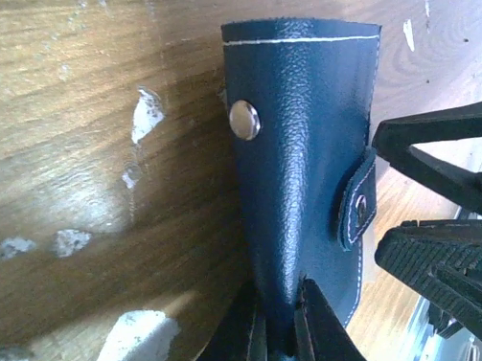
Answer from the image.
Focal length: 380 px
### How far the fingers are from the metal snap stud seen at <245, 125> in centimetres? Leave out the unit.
5.4

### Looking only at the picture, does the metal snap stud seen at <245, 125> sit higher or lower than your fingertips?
higher

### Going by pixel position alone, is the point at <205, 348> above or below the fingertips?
below

